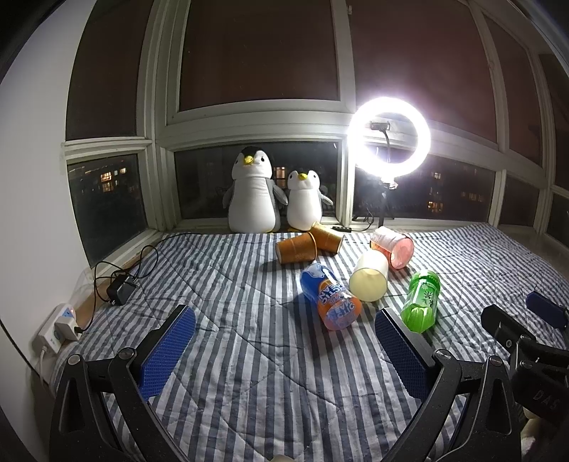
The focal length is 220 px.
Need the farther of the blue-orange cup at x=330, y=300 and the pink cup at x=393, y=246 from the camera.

the pink cup

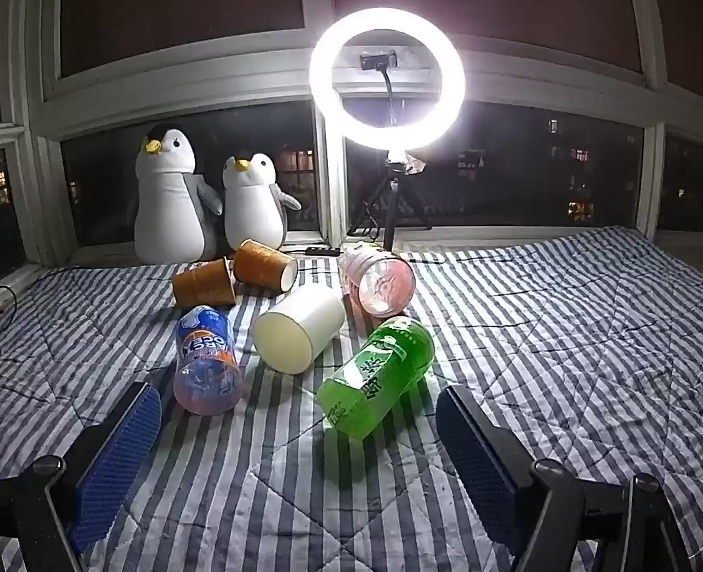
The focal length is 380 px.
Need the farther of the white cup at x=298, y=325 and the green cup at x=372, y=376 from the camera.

the white cup

